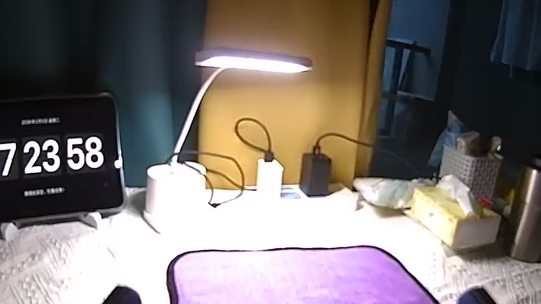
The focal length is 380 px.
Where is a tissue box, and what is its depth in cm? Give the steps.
Pixel: (434, 207)
Endpoints: (443, 242), (459, 204)
Size in pixels = √((459 − 443)² + (242 − 204)²) = 41 px
Real size ≈ 6.1 cm
Distance from the camera = focal length × real size ÷ size in pixels = 380 × 6.1 ÷ 41 = 56.5 cm
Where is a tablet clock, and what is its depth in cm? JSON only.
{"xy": [37, 157], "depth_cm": 45.5}
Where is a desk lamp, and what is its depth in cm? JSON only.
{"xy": [174, 185], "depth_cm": 52.8}
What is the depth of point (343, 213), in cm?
65.4
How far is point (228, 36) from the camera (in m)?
0.553
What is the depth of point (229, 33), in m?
0.551
